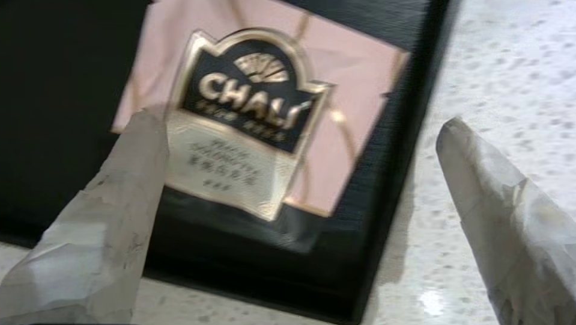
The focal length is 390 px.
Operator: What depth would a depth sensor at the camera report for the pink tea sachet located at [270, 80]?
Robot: about 13.5 centimetres
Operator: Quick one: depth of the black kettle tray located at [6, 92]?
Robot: about 14.8 centimetres
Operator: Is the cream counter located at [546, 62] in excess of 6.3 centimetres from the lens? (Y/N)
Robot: Y
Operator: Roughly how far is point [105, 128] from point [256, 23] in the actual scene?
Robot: about 7.3 centimetres
